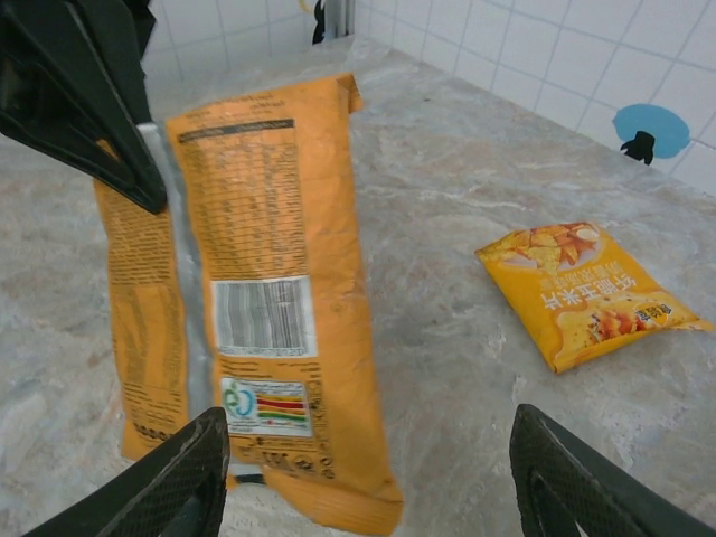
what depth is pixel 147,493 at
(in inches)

Depth: 2.4 in.

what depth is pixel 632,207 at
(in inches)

Depth: 18.7 in.

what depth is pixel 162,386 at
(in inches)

Depth: 7.6 in.

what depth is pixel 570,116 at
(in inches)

Depth: 23.9 in.

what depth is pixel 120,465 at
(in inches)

Depth: 10.7 in.

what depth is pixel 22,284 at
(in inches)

Depth: 14.4 in.

